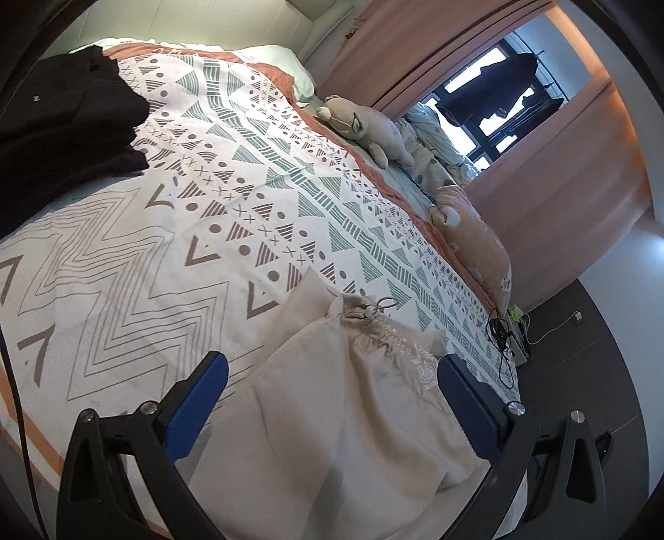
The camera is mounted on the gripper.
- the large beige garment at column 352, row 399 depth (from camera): 23 centimetres
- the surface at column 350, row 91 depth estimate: 116 centimetres
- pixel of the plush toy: column 365, row 125
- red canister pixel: not in frame
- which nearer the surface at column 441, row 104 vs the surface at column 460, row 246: the surface at column 460, row 246
